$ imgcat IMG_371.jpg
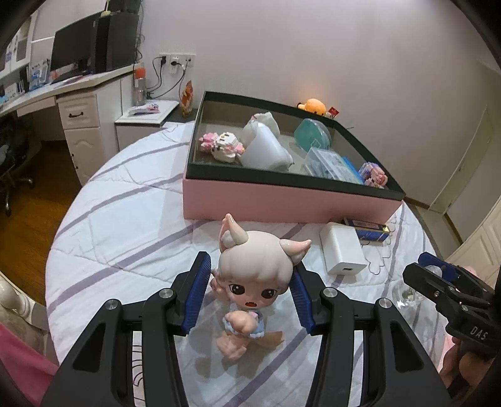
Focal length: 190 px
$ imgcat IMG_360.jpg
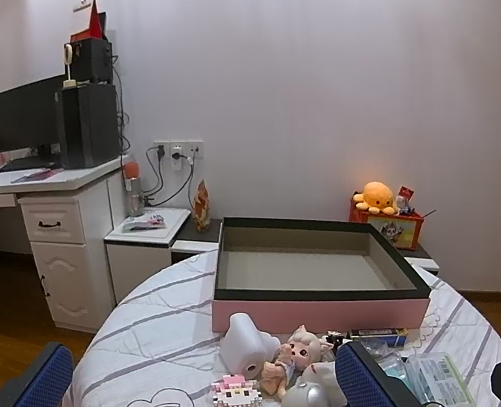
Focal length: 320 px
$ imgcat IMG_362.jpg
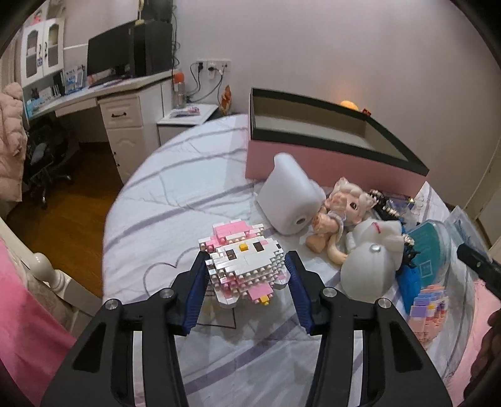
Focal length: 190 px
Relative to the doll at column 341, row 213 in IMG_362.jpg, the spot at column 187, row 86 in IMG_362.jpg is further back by 102.5 cm.
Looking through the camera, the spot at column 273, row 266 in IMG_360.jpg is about 51.2 cm away.
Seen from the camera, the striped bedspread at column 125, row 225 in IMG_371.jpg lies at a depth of 14.7 cm.
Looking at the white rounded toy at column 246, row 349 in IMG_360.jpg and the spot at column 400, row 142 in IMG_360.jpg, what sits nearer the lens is the white rounded toy at column 246, row 349 in IMG_360.jpg.
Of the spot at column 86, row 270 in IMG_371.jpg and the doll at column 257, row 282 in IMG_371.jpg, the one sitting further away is the spot at column 86, row 270 in IMG_371.jpg.
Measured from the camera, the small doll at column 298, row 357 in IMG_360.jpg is 28.4 cm away.
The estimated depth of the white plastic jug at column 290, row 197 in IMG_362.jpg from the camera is 14.3 cm.
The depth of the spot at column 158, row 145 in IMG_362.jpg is 110.4 cm.
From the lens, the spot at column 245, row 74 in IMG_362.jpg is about 110.0 cm away.
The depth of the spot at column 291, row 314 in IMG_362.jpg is 11.2 cm.
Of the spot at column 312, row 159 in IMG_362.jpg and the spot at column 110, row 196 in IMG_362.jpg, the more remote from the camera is the spot at column 110, row 196 in IMG_362.jpg.
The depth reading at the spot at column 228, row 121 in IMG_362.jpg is 33.6 cm.
